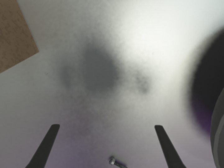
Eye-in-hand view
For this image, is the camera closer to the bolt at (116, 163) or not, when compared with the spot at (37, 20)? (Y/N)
N.
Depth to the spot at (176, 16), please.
Somewhere near 15.2 centimetres.
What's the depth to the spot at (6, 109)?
I'd say 20.5 centimetres.
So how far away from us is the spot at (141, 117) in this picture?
Roughly 19.9 centimetres.
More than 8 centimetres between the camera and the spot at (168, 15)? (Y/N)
Y.
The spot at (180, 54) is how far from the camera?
16.6 centimetres from the camera.
